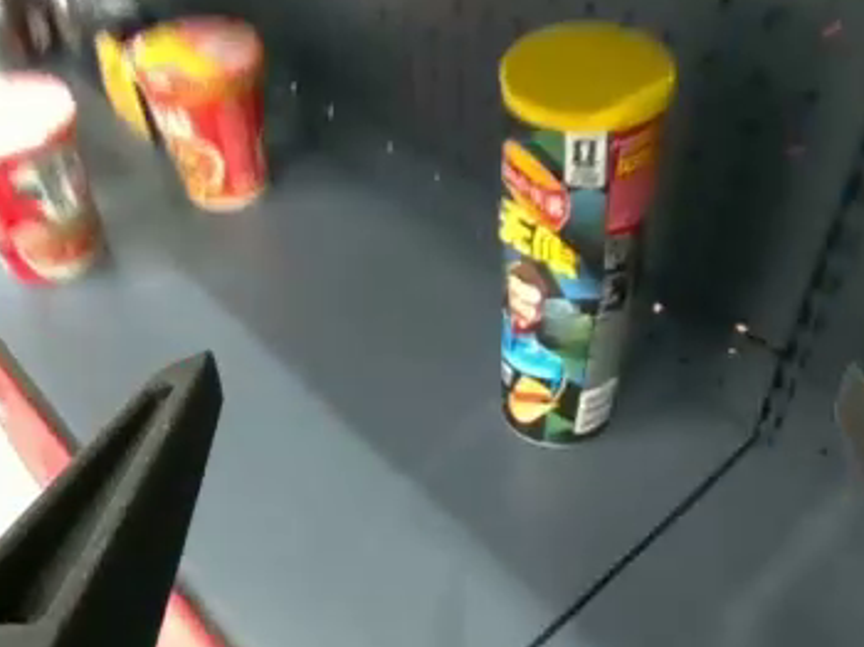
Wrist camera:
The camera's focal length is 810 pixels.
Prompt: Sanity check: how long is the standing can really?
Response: About 215mm.

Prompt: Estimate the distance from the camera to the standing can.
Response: About 363mm.

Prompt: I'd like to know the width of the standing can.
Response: About 67mm.

